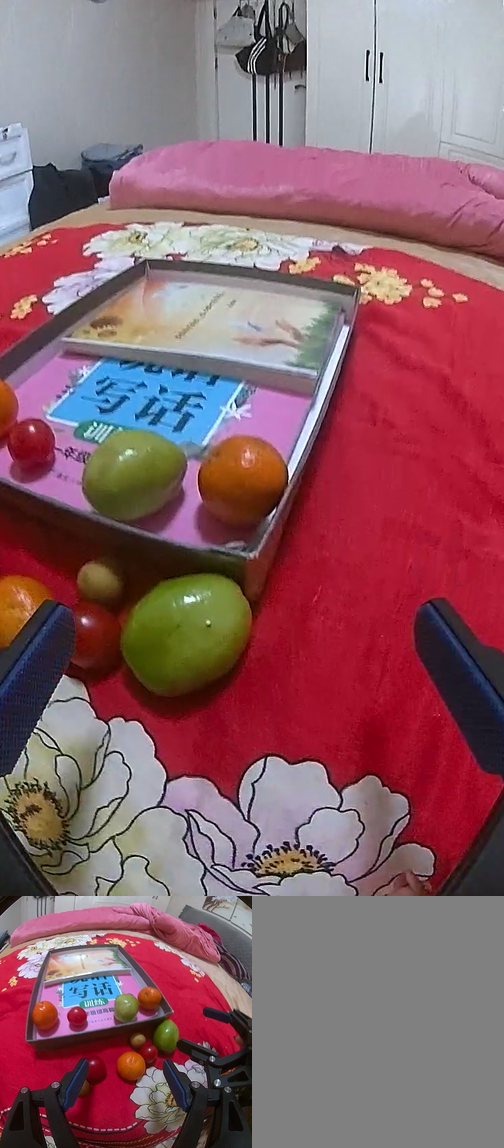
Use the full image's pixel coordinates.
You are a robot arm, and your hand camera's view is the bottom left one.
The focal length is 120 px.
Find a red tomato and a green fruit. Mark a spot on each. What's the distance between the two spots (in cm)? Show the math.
Red tomato: at (77, 1016), depth ≈ 15.6 cm
Green fruit: at (126, 1007), depth ≈ 16.4 cm
Offset across the image ≈ 6.9 cm
Depth offset = 16.4 - 15.6 = 0.8 cm
Straight-line distance = √(offset across the image² + depth offset²) = √(6.9² + 0.8²) = 6.9 cm
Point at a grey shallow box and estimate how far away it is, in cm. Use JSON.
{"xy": [97, 1037], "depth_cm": 15.9}
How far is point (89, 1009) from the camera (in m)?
0.191
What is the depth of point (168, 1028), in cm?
17.3
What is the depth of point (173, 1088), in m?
0.081
